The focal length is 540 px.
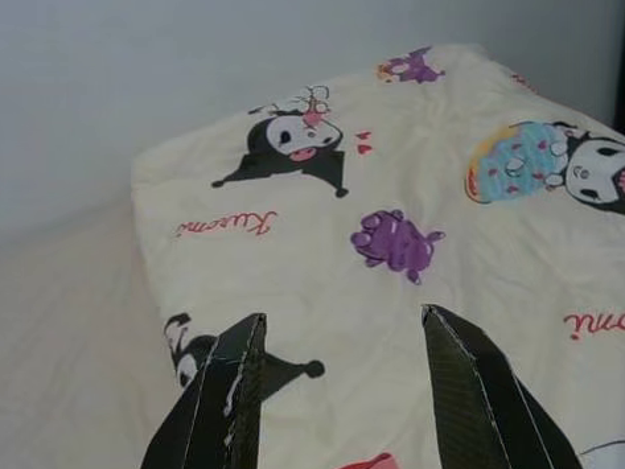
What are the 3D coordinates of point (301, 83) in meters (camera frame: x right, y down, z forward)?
(-0.017, -0.250, 0.902)

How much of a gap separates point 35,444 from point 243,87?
58.2 centimetres

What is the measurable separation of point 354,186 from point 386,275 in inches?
6.54

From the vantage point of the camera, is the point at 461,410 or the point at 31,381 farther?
the point at 31,381

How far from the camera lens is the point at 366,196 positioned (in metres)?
0.691

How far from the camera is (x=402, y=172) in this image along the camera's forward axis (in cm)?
71.0

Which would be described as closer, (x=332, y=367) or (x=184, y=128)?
(x=332, y=367)

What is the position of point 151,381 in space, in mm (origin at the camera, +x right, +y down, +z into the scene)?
(-180, 164, 601)

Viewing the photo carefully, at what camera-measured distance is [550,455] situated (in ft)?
0.237

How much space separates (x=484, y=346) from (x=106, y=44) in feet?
2.701

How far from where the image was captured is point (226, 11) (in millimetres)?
815

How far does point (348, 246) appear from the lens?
0.631m

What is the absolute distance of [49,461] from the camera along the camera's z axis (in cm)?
55.0

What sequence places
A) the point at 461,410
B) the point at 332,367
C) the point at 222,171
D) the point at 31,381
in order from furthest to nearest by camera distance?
the point at 222,171, the point at 31,381, the point at 332,367, the point at 461,410

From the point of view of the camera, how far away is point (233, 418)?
78 millimetres

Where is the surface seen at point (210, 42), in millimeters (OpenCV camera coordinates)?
(-155, -292, 827)

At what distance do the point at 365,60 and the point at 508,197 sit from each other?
408 mm

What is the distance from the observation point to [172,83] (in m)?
0.833

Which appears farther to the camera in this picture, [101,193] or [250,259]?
[101,193]

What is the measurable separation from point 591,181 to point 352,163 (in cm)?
29.6

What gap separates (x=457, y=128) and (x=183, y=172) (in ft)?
1.329

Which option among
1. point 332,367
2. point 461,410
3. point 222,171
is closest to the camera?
point 461,410

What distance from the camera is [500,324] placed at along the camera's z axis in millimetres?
508
